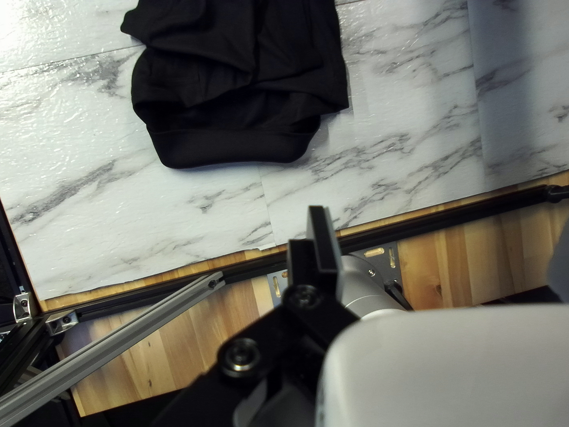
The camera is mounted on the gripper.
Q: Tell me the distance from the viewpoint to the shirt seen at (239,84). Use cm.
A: 47.5 centimeters
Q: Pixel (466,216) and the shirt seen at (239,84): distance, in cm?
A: 36.1 centimeters
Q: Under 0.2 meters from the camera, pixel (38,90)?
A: nope
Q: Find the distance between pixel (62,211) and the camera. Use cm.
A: 49.6 centimeters
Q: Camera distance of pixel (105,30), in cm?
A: 46.8 centimeters
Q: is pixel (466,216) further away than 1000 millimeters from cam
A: nope
